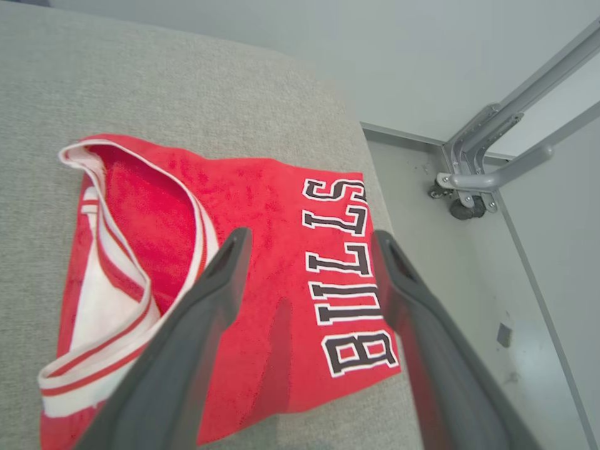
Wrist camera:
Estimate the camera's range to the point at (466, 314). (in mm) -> 639 mm
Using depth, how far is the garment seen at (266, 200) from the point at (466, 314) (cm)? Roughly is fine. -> 61 cm
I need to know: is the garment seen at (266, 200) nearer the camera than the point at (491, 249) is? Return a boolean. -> true
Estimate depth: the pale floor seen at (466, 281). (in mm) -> 673 mm
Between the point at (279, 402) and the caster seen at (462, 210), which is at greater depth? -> the caster seen at (462, 210)
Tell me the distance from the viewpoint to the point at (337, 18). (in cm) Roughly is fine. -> 54 cm
